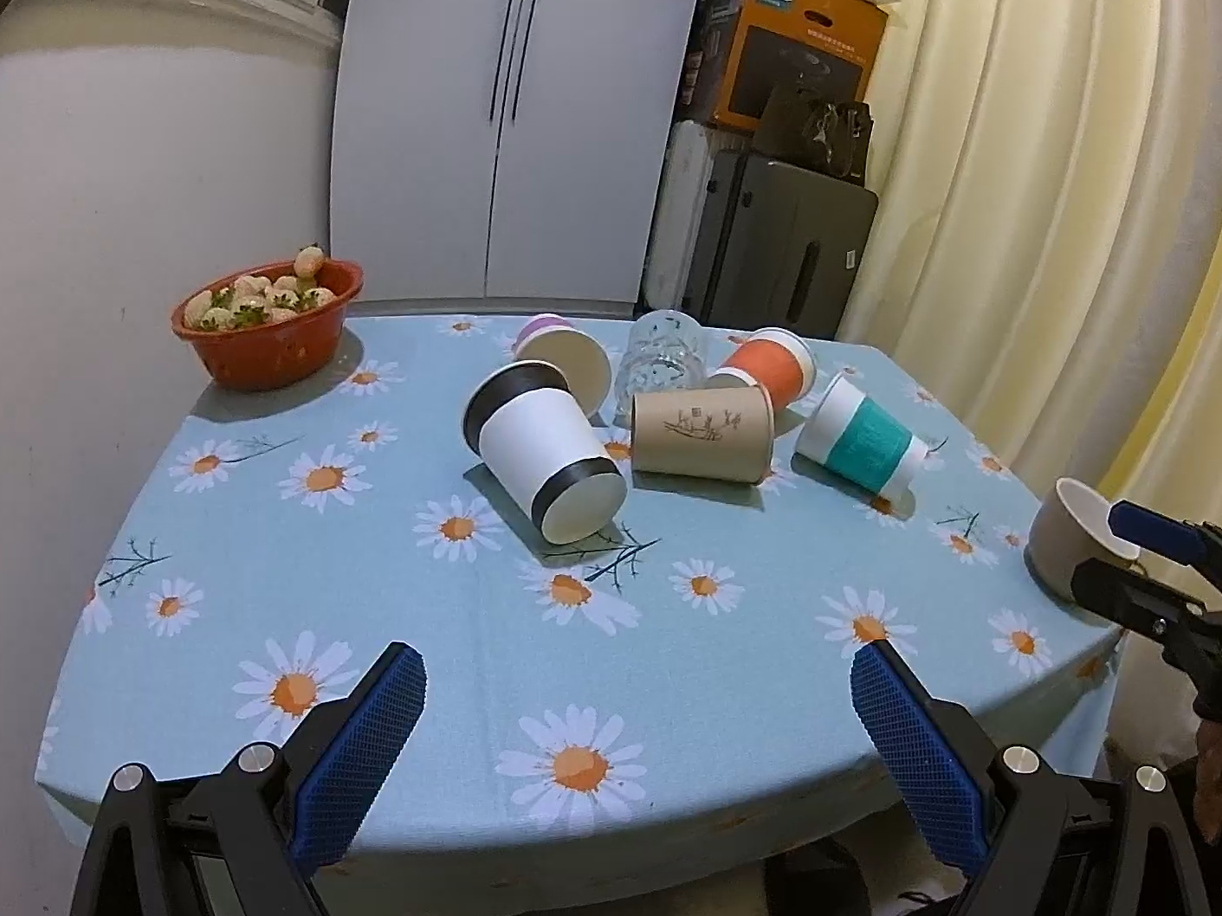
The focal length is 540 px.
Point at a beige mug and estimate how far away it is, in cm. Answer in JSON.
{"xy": [1070, 531], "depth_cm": 31.0}
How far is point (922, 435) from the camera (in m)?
0.505
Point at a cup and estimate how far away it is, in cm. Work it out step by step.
Pixel: (520, 422)
Edges: (497, 479), (590, 425)
Apparent size = √((590 − 497)² + (479 − 425)²) = 108 px
Actual size ≈ 6.0 cm
Depth = focal length × actual size ÷ apparent size = 540 × 6.0 ÷ 108 = 30.0 cm
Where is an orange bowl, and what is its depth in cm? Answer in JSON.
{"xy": [256, 358], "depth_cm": 32.8}
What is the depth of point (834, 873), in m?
0.473
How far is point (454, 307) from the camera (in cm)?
155.6
